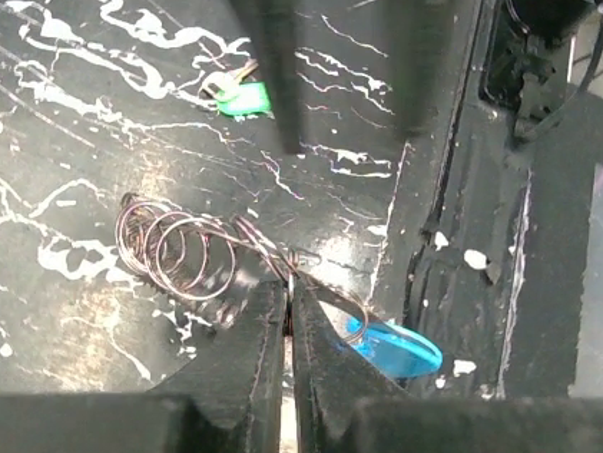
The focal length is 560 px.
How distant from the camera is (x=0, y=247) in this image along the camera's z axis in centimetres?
32.2

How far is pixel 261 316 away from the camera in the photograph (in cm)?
11.7

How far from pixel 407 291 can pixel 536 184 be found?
0.460ft

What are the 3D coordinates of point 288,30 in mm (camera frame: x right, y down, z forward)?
(-2, -36, 104)

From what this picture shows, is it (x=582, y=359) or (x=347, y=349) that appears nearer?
(x=347, y=349)

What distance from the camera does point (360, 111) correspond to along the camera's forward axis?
1.347 ft

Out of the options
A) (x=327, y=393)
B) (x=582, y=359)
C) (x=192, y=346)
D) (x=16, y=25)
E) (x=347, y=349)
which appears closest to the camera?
(x=327, y=393)

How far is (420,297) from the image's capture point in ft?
1.255

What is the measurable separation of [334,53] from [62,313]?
262mm

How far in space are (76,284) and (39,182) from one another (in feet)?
0.223

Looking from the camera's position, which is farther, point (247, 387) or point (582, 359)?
point (582, 359)

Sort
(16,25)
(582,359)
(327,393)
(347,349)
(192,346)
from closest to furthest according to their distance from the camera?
(327,393) < (347,349) < (192,346) < (16,25) < (582,359)

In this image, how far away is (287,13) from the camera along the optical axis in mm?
100

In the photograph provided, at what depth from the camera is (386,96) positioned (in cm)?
42.0

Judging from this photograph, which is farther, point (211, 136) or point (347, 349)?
point (211, 136)

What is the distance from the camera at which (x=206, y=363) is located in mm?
91

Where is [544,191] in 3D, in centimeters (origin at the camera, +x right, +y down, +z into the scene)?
(18.6, -2.7, 42.9)

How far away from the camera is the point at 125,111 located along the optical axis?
1.202ft

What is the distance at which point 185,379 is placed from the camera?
8.4cm

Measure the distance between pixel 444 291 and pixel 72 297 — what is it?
24.0cm

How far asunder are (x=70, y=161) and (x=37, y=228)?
4.7cm

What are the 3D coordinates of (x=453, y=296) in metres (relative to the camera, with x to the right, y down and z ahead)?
(0.104, 0.048, 0.387)

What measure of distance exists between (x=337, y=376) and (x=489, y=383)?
32.1cm
